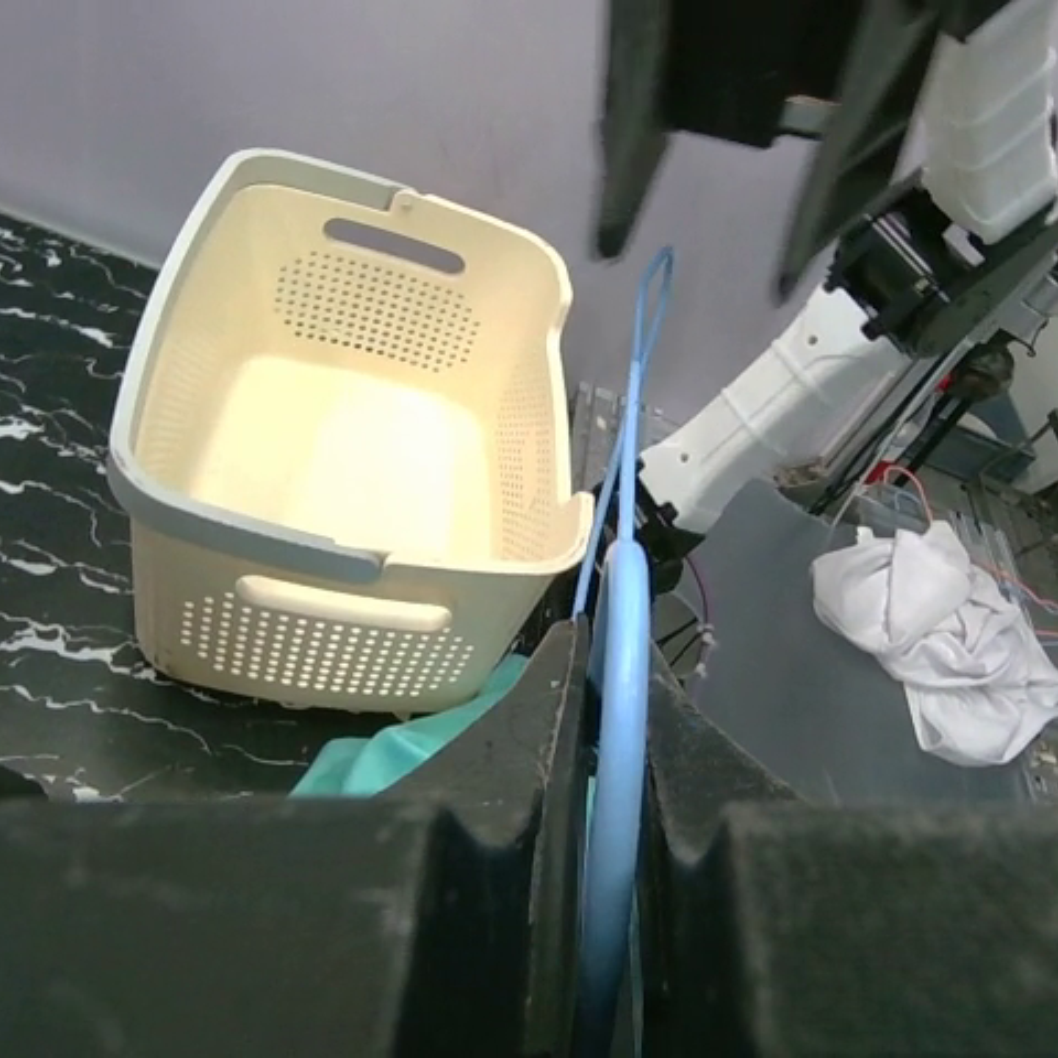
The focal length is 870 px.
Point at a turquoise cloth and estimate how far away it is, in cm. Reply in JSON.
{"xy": [353, 765], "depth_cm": 48.9}
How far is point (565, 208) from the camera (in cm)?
78.2
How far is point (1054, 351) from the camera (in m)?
2.773
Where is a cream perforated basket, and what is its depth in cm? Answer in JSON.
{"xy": [338, 472], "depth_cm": 71.0}
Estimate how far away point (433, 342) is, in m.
0.784
